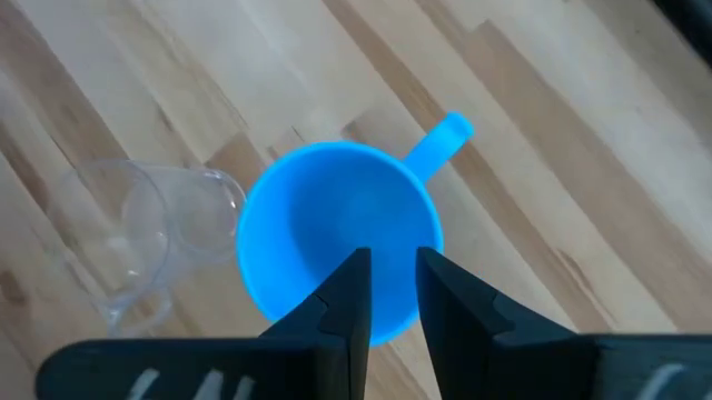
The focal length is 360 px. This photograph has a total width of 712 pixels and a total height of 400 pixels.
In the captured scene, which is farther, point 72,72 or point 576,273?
point 72,72

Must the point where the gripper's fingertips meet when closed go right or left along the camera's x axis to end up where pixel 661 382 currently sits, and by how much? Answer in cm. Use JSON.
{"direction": "right", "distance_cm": 1.9}

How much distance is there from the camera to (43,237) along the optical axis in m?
0.279

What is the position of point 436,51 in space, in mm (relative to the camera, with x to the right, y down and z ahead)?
(45, -92, 219)

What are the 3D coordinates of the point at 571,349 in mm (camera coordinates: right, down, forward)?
(23, 17, 40)

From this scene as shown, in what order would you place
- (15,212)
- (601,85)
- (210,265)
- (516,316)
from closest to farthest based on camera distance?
(516,316) < (601,85) < (210,265) < (15,212)

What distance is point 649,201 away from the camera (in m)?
0.205

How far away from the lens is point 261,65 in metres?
0.239

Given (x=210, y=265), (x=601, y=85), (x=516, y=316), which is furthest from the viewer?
(x=210, y=265)

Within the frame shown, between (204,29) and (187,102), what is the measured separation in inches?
2.01

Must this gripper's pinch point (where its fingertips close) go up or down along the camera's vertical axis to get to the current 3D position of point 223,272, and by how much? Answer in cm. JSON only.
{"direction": "down", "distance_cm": 3.1}

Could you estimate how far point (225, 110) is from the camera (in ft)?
0.807

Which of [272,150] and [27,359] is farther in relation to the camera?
[27,359]

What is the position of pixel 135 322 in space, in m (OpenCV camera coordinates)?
(-0.171, 0.091, 0.270)

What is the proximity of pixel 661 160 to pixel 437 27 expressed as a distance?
5.88 inches

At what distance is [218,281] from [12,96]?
0.713 ft

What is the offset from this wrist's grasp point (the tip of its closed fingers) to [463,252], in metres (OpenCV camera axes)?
(0.053, 0.013, 0.116)

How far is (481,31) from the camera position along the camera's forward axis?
0.214 metres

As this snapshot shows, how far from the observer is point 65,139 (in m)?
0.270

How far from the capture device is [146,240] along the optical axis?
10.37 inches

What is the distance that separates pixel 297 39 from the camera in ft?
0.767

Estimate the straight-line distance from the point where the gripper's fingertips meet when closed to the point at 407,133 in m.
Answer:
0.133

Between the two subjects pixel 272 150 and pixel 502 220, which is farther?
pixel 272 150

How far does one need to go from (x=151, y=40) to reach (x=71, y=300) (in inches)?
8.19

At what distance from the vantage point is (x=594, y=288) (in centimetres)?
21.3

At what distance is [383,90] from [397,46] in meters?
0.028

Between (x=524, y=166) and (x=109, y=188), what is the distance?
0.950 feet
